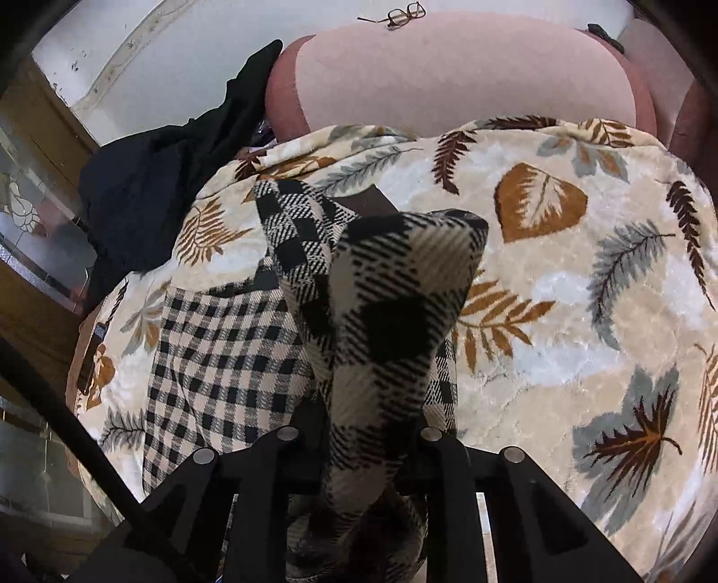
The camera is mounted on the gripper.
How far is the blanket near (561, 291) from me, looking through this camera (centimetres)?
20.4 centimetres.
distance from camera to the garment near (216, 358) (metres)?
0.232 metres.
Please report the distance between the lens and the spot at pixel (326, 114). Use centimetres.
39.1 centimetres.
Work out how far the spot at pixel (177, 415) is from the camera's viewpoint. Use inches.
8.9 inches.
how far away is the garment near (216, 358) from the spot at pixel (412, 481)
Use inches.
8.7 inches.
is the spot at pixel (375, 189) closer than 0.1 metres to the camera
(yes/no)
No.
